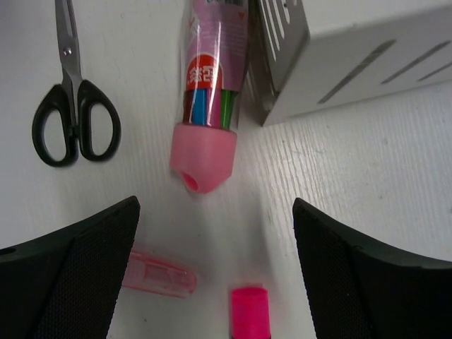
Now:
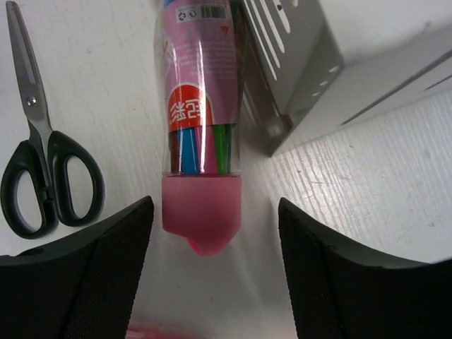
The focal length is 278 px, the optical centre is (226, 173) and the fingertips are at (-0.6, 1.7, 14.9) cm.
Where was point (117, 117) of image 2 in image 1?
[139, 76]
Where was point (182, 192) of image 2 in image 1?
[189, 137]
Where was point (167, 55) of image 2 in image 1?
[193, 28]
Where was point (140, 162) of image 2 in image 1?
[154, 116]
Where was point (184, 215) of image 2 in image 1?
[189, 155]
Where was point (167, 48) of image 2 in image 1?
[193, 23]
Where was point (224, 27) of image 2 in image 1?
[241, 13]
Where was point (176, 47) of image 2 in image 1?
[201, 23]
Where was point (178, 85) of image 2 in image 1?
[198, 53]
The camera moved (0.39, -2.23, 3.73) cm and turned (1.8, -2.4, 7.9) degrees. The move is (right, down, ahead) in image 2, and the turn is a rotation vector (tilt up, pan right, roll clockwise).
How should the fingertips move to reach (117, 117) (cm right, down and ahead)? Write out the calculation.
Match in image 1: (139, 76)
Lens distortion: small
Without the rotation = (139, 76) rotated by (-1.8, 2.4, -7.9) degrees = (141, 99)
Parallax in x = 141 - 117 = 24 px
Pixels from centre = 141 - 226 = -85 px
Depth = (focal length · move right - pixels from centre · move ahead) / parallax = (278 · 0.39 - (-85) · 3.73) / 24 = (108.42 - (-317.05)) / 24 = 425.47 / 24 = 17.7 cm
Right of the camera = (x - centre x) · depth / focal length = (117 - 226) · 17.7 / 278 = -6.9 cm
Down from the camera = (y - centre y) · depth / focal length = (117 - 173) · 17.7 / 278 = -3.6 cm
From the fingertips = (right, down, depth) - fingertips = (-6.9, -3.6, 17.7) - (-0.6, 1.7, 14.9) = (-6.3, -5.3, 2.8) cm
Between the fingers? no
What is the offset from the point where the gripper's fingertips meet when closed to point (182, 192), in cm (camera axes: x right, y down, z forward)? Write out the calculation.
Match in image 1: (189, 137)
Lens distortion: small
Without the rotation = (189, 137) rotated by (-1.8, 2.4, -7.9) degrees = (197, 151)
Parallax in y = 151 - 192 = -41 px
Pixels from centre = 151 - 173 = -22 px
Depth = (focal length · move down - pixels from centre · move ahead) / parallax = (278 · (-2.23) - (-22) · 3.73) / (-41) = (-619.94 - (-82.06)) / (-41) = -537.88 / (-41) = 13.1 cm
Right of the camera = (x - centre x) · depth / focal length = (182 - 226) · 13.1 / 278 = -2.1 cm
Down from the camera = (y - centre y) · depth / focal length = (192 - 173) · 13.1 / 278 = 0.9 cm
From the fingertips = (right, down, depth) - fingertips = (-2.1, 0.9, 13.1) - (-0.6, 1.7, 14.9) = (-1.5, -0.8, -1.8) cm
Between the fingers? no
